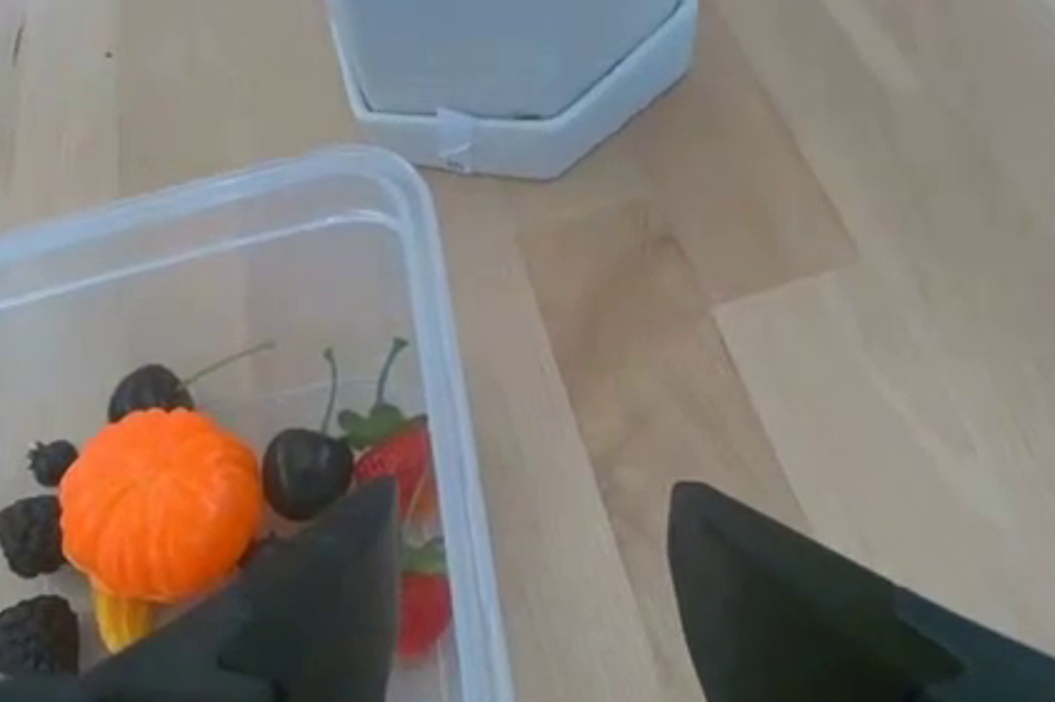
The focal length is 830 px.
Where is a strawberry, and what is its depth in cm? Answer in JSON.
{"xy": [426, 590], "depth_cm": 19.9}
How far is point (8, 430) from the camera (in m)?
0.248
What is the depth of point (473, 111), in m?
0.256
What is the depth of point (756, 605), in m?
0.083
